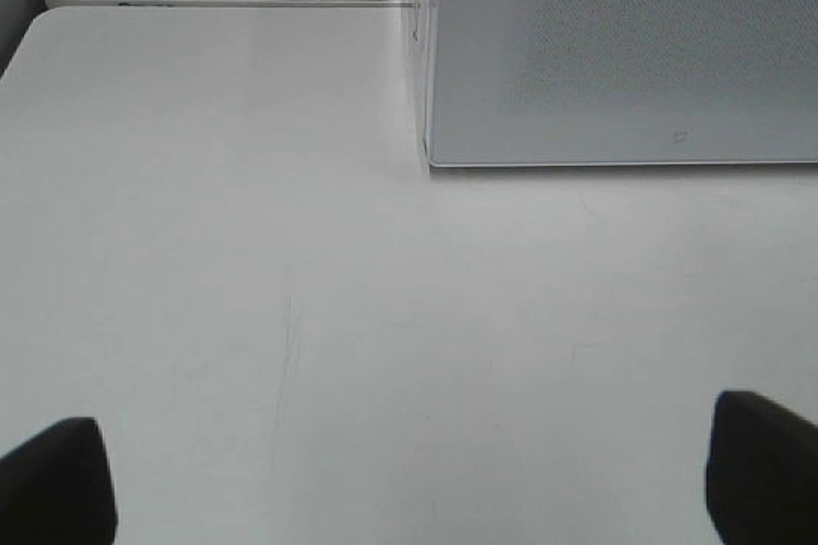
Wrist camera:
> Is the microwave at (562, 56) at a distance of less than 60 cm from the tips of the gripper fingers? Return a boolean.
true
